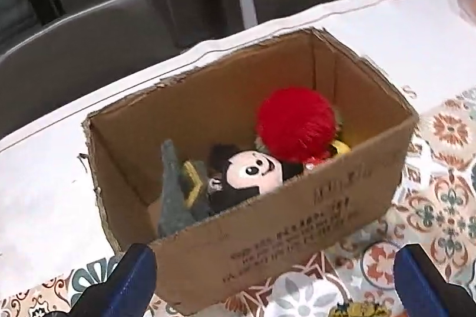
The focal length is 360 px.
the red pompom breadth ... 0.081 m.
distance the green knitted glove at (174, 202) to the red pompom at (293, 123) ... 0.132 m.
Euclidean the open cardboard box at (280, 218)–the Mickey Mouse plush at (249, 174) ... 0.095 m.
nearest pick (the Mickey Mouse plush, the open cardboard box) ... The open cardboard box.
